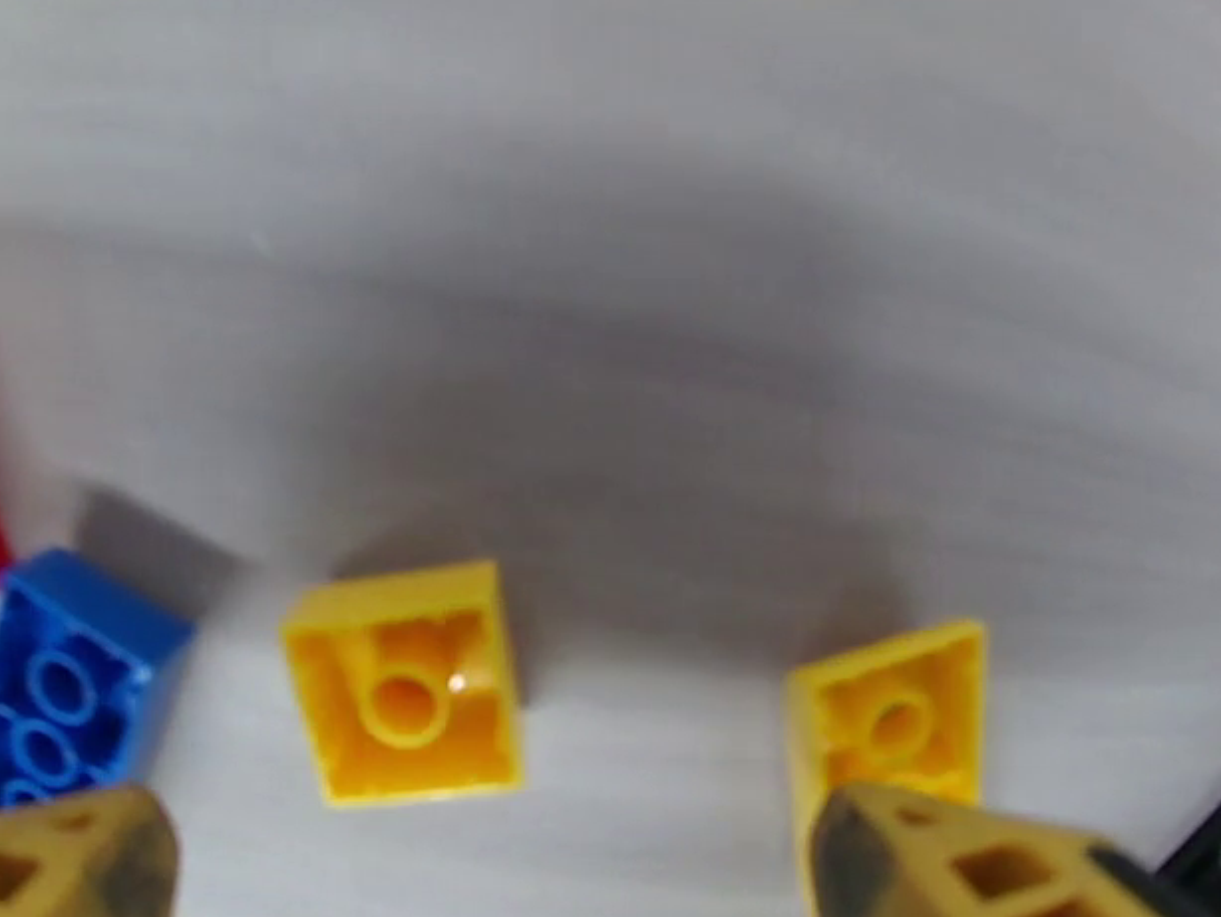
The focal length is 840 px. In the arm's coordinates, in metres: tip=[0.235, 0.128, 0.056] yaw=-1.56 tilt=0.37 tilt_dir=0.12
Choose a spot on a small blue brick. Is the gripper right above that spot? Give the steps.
Small blue brick: at (86, 657)
Going straight down, the gripper lands at: (526, 740)
Gap right in the picture ≈ -0.073 m
Gap up in the picture ≈ 0.009 m
Picture right, in the arm's axes = (cos(yaw), sin(yaw)) = (cos(-1.56), sin(-1.56)) = (0.011, -1.000)
Picture up, in the arm's axes = (-sin(yaw), cos(yaw)) = (1.000, 0.011)
Move = gap right · picture right + gap up · picture up = -0.073 · (0.011, -1.000) + 0.009 · (1.000, 0.011) = (0.008, 0.073) m
Goal = tip + move = (0.235, 0.128) + (0.008, 0.073) = (0.243, 0.201) m
Distance to move = √(0.008² + 0.073²) = 0.073 m
Lined up (within 0.02 m)? 0.073 ≥ 0.02, so no
